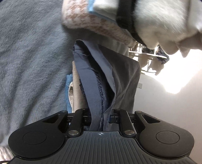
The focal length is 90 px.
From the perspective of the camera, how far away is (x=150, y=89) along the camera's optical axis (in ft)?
3.54

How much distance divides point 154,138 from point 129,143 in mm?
19

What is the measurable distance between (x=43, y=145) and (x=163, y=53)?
985 millimetres

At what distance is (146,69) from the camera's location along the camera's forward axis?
41.43 inches

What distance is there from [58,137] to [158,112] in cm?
134.5

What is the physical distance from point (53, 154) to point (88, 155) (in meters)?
0.02

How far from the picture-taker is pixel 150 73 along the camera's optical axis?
102.5cm

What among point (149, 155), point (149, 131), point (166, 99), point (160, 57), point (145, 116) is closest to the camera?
point (149, 155)

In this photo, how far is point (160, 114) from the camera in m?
1.05

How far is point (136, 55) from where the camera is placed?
3.529 feet

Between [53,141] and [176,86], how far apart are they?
1191 millimetres

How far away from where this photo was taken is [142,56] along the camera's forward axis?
1.03m

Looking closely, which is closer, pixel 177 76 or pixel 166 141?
pixel 166 141

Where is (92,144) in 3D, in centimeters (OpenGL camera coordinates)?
(-0.5, -3.8, -5.0)

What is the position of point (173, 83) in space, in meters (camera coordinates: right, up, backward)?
(0.827, 0.001, -0.851)

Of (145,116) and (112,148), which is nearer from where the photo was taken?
(112,148)

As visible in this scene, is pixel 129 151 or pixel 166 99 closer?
pixel 129 151

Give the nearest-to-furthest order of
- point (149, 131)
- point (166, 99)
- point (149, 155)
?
point (149, 155), point (149, 131), point (166, 99)

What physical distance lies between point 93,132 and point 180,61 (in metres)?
1.12

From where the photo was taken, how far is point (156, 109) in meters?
1.08

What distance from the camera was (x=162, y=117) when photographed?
1036 mm

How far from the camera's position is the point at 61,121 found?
75mm

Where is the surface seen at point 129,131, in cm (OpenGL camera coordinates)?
(2.1, -3.6, -6.1)
